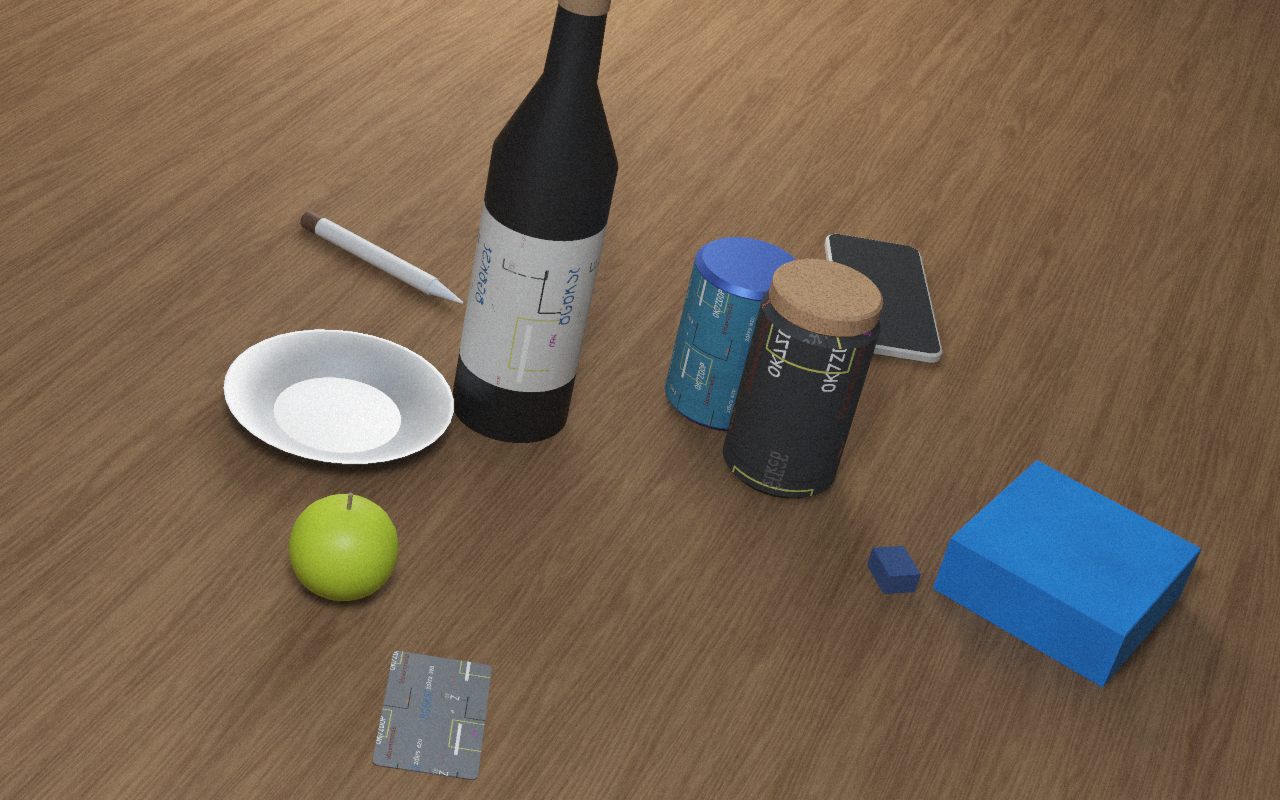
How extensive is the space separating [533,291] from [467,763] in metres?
0.305

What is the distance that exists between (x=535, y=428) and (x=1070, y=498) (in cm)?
34.0

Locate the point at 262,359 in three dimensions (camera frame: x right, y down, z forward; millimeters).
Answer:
(-238, -26, 1228)

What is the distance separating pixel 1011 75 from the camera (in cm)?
186.6

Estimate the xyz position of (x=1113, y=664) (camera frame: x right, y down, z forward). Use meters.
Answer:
(0.276, 0.154, 1.134)

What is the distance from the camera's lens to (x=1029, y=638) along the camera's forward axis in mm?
1161

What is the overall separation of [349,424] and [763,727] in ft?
1.087

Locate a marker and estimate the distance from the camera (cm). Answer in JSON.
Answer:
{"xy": [376, 256], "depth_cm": 136.4}

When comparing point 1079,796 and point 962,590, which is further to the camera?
point 962,590

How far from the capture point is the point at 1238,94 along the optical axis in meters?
1.934

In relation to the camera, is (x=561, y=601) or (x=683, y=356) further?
(x=683, y=356)

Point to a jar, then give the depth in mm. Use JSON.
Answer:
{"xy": [803, 378], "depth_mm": 1179}

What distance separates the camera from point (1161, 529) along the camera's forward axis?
1215 millimetres

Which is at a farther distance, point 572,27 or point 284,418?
point 284,418

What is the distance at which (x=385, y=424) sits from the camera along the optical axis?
121.6 centimetres

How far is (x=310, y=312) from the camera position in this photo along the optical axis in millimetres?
1310

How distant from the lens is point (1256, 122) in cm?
188.4

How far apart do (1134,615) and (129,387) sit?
623 millimetres

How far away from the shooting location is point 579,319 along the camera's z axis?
47.21 inches
